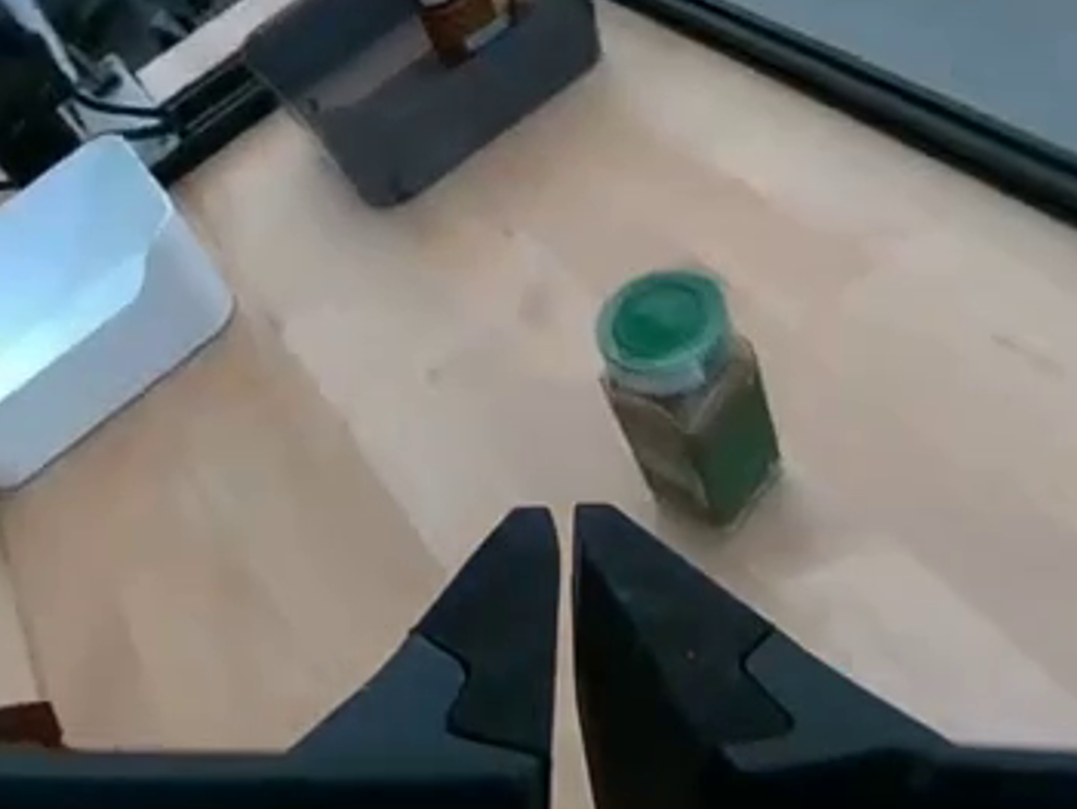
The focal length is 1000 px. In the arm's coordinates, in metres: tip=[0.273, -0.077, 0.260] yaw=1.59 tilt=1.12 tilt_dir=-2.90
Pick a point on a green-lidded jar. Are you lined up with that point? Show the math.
Green-lidded jar: pixel (681, 382)
Where the gripper would land if lowered vertically: below the picture
Error right in the picture: about -0.008 m
Error up in the picture: about 0.151 m
Picture right, in the arm's axes = (cos(yaw), sin(yaw)) = (cos(1.59), sin(1.59)) = (-0.019, 1.000)
Picture up, in the arm's axes = (-sin(yaw), cos(yaw)) = (-1.000, -0.019)
Move = error right * picture right + error up * picture up = -0.008 * (-0.019, 1.000) + 0.151 * (-1.000, -0.019) = (-0.151, -0.011) m
New position = tip + move = (0.273, -0.077) + (-0.151, -0.011) = (0.122, -0.088) m
Length of the move = sqrt((-0.151)^2 + (-0.011)^2) = 0.151 m
Lined up (within 0.02 m)? 0.151 >= 0.02, so no
